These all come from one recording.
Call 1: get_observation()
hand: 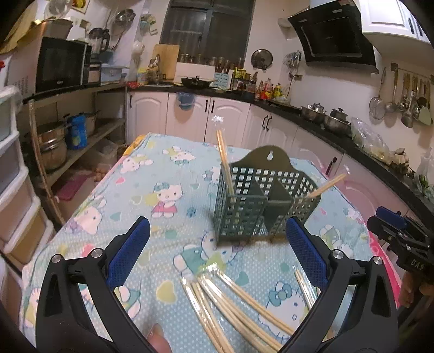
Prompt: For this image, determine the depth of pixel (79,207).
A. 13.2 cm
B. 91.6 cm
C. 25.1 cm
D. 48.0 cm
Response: C

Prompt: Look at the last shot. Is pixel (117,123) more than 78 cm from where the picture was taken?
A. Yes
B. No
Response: A

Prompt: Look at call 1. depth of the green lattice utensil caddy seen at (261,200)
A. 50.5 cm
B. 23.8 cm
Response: B

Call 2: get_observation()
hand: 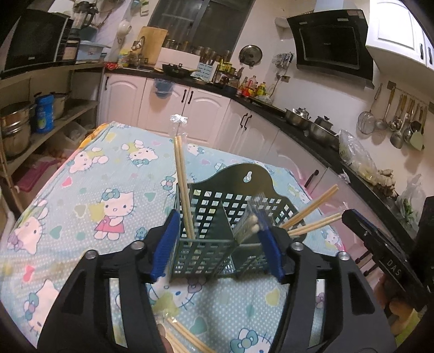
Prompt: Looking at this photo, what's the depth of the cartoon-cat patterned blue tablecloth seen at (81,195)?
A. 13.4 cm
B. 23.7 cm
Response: B

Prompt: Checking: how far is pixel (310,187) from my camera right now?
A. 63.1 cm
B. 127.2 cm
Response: A

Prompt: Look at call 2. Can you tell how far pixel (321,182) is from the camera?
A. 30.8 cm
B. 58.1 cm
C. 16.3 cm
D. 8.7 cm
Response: B

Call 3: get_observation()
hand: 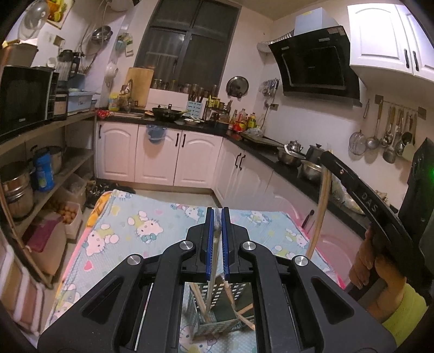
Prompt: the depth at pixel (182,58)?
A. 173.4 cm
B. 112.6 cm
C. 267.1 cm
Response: A

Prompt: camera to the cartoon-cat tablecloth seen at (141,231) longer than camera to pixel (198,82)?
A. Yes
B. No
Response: B

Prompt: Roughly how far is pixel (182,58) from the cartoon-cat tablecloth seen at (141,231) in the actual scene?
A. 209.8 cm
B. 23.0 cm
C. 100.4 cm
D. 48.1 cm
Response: A

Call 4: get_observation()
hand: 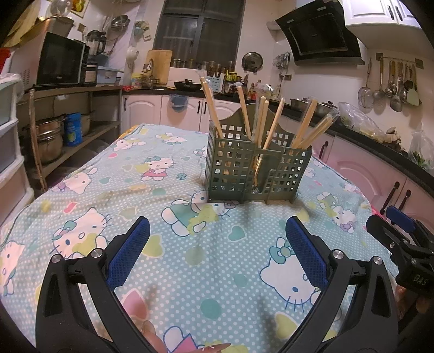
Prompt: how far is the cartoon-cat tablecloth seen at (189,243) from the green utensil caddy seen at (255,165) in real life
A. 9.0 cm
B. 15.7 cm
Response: B

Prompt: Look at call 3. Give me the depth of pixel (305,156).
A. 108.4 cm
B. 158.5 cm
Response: A

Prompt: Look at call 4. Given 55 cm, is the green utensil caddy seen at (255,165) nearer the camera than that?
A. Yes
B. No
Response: A

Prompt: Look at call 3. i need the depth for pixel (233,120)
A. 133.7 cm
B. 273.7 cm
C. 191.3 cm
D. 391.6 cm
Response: C

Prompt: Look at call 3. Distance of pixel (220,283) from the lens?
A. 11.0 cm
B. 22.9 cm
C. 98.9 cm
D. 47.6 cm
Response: B

